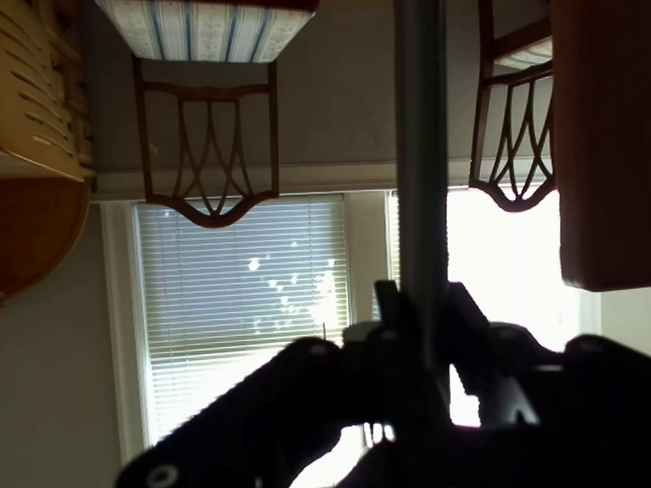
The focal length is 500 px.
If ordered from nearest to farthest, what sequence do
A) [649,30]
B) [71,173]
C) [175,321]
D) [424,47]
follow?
[424,47], [649,30], [71,173], [175,321]

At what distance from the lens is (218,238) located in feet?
5.383

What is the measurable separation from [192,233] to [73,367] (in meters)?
0.580

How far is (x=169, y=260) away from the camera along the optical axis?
1635 millimetres

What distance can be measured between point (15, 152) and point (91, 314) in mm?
912

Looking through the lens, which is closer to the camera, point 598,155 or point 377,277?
point 598,155

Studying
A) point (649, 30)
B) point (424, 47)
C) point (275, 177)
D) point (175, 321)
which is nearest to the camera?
point (424, 47)

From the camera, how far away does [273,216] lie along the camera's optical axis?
165.3 centimetres

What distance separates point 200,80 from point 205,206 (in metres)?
0.370

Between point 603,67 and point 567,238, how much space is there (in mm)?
95

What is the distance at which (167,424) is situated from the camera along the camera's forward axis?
1681 mm

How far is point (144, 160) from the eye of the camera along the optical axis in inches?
57.55

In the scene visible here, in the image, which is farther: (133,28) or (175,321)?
(175,321)

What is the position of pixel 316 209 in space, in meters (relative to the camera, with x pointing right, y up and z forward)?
(-0.030, 0.115, 1.668)

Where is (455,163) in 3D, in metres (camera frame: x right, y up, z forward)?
(0.433, 0.268, 1.654)

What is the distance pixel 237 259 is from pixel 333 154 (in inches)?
18.49

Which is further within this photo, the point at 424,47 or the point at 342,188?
the point at 342,188

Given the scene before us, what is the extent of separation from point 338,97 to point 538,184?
682mm

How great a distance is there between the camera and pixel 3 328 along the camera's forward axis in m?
1.580

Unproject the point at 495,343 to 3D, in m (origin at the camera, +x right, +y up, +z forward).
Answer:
(0.042, -0.025, 0.122)

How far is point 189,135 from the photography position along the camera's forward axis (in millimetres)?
1484

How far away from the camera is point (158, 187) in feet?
4.961

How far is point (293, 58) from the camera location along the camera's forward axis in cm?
155.7
